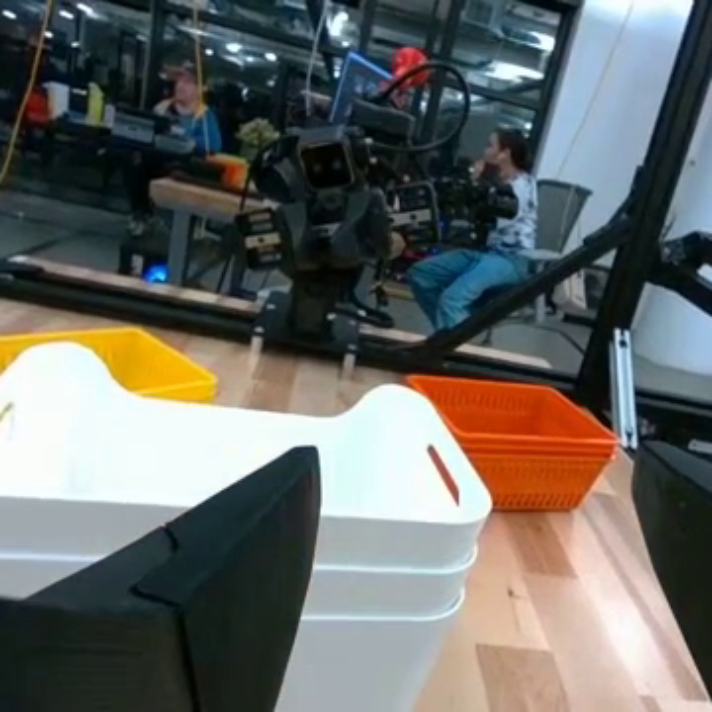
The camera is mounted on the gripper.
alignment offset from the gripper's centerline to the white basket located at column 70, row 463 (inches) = left 7 and down 4
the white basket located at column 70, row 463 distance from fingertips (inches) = 10
